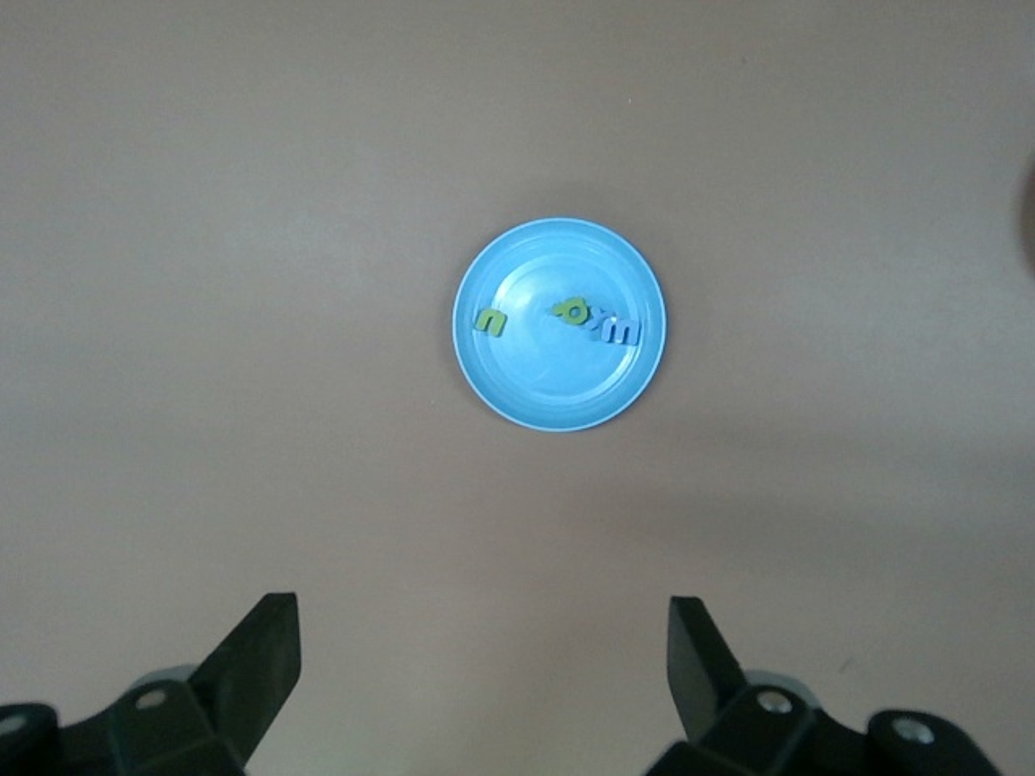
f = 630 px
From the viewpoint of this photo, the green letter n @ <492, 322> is 607 mm away.
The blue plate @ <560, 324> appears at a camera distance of 610 mm.
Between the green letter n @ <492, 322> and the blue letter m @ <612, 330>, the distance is 115 mm.
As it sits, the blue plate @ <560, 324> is 19 mm tall.
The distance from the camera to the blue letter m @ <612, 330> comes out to 603 mm.
